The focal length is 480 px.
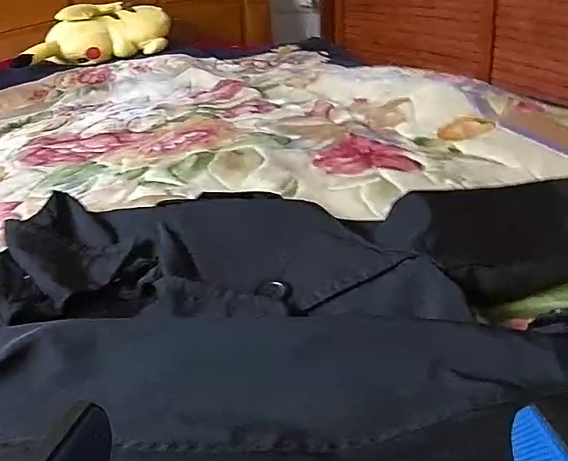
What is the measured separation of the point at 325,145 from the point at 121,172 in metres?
0.266

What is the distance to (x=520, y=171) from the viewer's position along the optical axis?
0.534 meters

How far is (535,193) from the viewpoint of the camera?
0.410 m

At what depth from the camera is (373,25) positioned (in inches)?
52.08

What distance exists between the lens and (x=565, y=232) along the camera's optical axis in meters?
0.365

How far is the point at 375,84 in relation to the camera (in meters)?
0.843

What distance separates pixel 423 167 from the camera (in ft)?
1.804

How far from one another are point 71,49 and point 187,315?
1.273m

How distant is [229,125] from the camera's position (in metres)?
0.789

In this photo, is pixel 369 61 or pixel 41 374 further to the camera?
pixel 369 61

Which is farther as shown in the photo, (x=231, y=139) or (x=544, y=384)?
(x=231, y=139)

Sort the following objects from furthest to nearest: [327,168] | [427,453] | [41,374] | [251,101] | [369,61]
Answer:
1. [369,61]
2. [251,101]
3. [327,168]
4. [41,374]
5. [427,453]

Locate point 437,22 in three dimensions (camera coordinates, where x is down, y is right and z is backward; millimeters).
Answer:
(-523, 370, -1079)

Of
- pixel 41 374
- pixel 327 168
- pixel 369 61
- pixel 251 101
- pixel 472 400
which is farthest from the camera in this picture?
pixel 369 61

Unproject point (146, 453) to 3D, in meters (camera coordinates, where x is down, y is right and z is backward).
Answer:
(0.096, -0.062, -0.190)

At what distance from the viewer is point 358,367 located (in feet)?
0.722

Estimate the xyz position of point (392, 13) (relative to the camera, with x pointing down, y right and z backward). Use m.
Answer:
(-0.609, 0.292, -1.229)

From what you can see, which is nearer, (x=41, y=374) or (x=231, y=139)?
(x=41, y=374)

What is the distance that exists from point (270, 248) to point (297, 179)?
200mm

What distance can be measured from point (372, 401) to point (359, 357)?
23 mm

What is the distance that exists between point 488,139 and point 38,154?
68.1 cm

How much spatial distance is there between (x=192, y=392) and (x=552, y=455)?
174 millimetres

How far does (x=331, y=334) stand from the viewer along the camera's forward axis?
9.01 inches
